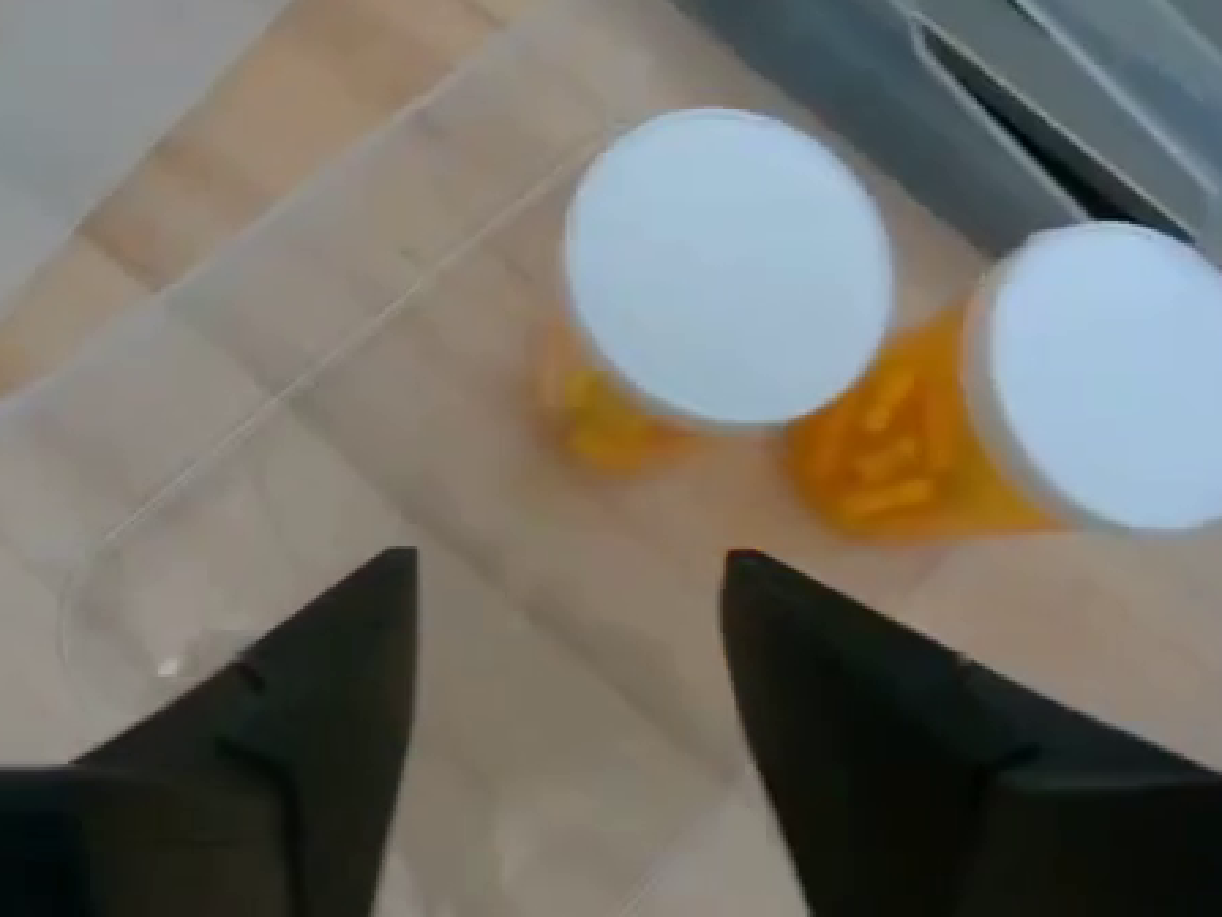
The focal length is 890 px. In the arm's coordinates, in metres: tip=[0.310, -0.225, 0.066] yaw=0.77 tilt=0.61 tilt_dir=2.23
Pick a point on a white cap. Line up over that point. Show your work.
White cap: at (726, 233)
Spot straight below the gripper: (526, 608)
Gap right in the image ≈ 0.020 m
Gap up in the image ≈ 0.048 m
Image right, in the arm's axes = (cos(yaw), sin(yaw)) = (cos(0.77), sin(0.77)) = (0.718, 0.696)
Image up, in the arm's axes = (-sin(yaw), cos(yaw)) = (-0.696, 0.718)
Move = gap right · image right + gap up · image up = 0.020 · (0.718, 0.696) + 0.048 · (-0.696, 0.718) = (-0.019, 0.048) m
Goal = tip + move = (0.310, -0.225) + (-0.019, 0.048) = (0.291, -0.177) m
Length of the move = √((-0.019)² + 0.048²) = 0.052 m
Lined up before the move (within 0.02 m)? 0.052 ≥ 0.02, so no
